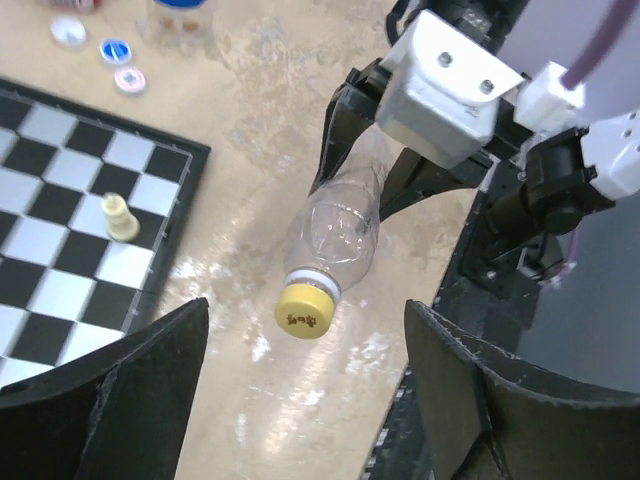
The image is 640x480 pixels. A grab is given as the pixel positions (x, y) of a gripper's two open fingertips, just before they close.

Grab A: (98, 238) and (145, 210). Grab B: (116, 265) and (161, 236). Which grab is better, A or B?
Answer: A

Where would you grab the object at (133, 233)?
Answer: [[90, 205], [147, 232]]

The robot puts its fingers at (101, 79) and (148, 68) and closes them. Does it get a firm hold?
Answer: Yes

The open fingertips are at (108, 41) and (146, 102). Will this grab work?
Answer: Yes

